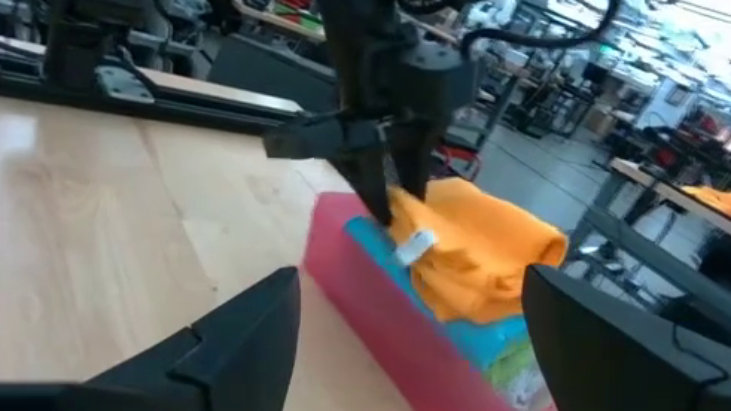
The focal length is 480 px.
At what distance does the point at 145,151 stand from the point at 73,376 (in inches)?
11.73

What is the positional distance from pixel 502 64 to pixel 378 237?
12.685ft

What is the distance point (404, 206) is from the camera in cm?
37.2

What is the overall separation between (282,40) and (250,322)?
241.6cm

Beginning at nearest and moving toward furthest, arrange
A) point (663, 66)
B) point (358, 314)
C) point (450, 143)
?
point (358, 314), point (450, 143), point (663, 66)

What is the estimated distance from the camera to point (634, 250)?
2.53 metres

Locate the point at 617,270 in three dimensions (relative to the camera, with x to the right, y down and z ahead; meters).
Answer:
(1.378, 0.355, 2.642)

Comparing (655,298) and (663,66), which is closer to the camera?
(655,298)

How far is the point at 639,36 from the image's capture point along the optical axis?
4501 millimetres

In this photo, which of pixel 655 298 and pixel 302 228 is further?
pixel 655 298

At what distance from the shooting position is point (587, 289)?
3.60 inches

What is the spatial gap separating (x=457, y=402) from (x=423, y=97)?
204 mm

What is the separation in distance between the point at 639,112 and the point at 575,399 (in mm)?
5157

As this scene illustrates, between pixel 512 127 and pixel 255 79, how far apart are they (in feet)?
12.37

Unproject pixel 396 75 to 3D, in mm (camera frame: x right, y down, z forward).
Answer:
(21, -88, 327)

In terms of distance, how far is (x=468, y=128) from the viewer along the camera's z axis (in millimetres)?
3963

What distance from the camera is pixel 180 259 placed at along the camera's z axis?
0.38 meters

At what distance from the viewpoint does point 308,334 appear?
1.221ft

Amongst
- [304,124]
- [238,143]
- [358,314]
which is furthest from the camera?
[238,143]

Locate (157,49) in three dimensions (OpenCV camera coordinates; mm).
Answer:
(-927, -692, 2130)

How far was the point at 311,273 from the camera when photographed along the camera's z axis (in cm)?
43.8

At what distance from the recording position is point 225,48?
6.664 feet

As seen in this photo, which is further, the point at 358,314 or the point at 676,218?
the point at 676,218
